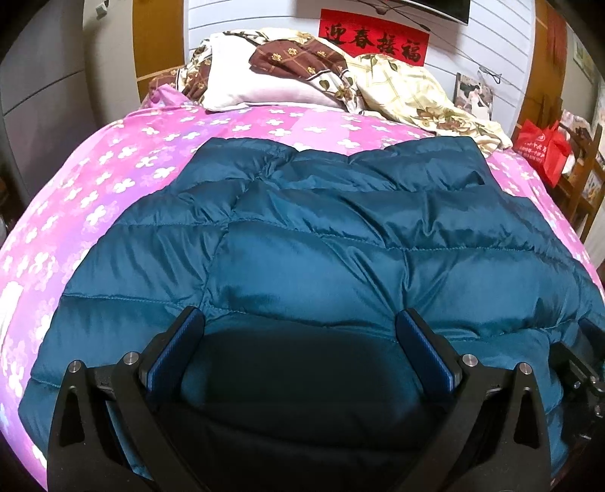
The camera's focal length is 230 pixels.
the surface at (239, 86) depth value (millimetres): 505
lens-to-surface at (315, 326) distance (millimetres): 101
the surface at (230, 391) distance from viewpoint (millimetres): 76
